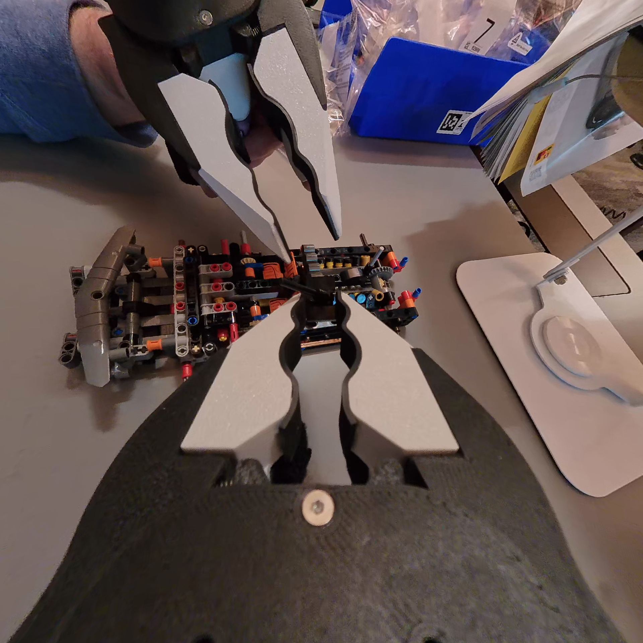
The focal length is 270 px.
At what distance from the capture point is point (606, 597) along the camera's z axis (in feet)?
0.600

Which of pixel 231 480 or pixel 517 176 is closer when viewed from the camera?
pixel 231 480

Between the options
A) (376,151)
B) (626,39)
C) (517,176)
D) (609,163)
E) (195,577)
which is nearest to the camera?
(195,577)

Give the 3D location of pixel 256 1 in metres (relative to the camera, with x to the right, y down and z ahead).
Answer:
(-0.031, -0.153, 0.129)

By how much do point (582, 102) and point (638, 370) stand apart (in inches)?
10.31

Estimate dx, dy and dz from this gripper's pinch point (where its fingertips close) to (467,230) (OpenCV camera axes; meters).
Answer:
(0.175, -0.095, 0.173)

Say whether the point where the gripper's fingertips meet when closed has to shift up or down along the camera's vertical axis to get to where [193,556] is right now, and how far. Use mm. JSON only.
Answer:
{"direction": "down", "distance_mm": 53}

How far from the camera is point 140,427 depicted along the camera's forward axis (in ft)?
0.221

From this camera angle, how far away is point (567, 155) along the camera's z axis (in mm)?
279

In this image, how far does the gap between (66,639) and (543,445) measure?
293 mm

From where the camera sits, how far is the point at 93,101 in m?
0.199

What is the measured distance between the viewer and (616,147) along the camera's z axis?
27.7 centimetres

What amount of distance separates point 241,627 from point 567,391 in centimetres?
31.8

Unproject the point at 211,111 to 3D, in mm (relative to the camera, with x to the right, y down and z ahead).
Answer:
(-55, -104, 134)

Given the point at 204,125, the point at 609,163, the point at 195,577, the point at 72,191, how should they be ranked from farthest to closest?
1. the point at 609,163
2. the point at 72,191
3. the point at 204,125
4. the point at 195,577

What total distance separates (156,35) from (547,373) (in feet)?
1.185

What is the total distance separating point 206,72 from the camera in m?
0.147

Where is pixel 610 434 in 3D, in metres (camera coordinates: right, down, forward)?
(0.253, 0.099, 0.237)

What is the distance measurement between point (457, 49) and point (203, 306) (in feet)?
1.219

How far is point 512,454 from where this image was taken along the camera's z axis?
0.063 metres

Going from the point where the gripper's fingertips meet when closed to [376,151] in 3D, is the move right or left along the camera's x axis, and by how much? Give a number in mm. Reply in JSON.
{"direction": "right", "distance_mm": 72}

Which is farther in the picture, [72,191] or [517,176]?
[517,176]

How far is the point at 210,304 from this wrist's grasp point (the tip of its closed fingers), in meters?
0.079

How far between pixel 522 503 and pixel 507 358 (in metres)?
0.237

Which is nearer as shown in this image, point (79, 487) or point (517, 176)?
point (79, 487)

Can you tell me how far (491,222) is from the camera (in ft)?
1.121

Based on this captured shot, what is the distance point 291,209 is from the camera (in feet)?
0.922
